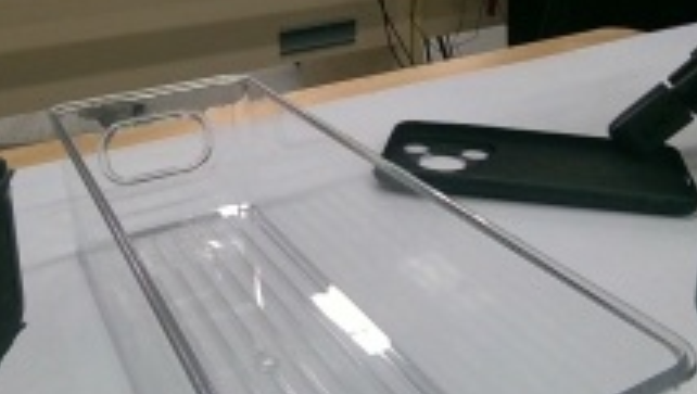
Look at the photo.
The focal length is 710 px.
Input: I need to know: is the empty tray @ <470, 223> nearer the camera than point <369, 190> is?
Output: Yes
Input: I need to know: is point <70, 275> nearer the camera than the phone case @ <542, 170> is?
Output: Yes
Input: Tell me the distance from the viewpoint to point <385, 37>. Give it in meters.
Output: Around 1.799 m
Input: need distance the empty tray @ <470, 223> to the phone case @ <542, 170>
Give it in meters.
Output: Around 0.220 m
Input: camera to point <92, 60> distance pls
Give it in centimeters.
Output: Around 143.9 cm
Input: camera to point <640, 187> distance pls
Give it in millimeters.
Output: Around 389 mm
